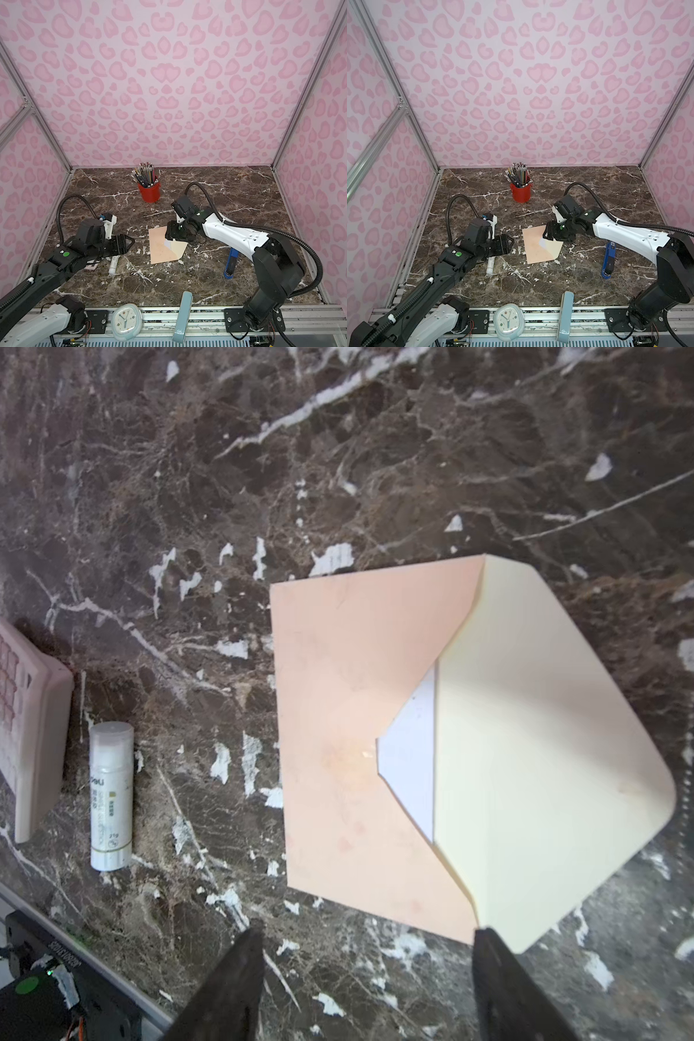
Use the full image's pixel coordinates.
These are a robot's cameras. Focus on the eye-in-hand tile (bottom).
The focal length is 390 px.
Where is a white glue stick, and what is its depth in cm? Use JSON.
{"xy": [109, 794], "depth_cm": 26.3}
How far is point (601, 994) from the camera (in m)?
0.159
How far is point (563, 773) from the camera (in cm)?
15.2
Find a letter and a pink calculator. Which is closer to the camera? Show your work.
Letter: at (410, 750), depth: about 18.1 cm
Pink calculator: at (22, 727), depth: about 26.8 cm
Depths: 18.1 < 26.8
Answer: letter
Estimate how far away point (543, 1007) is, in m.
0.066
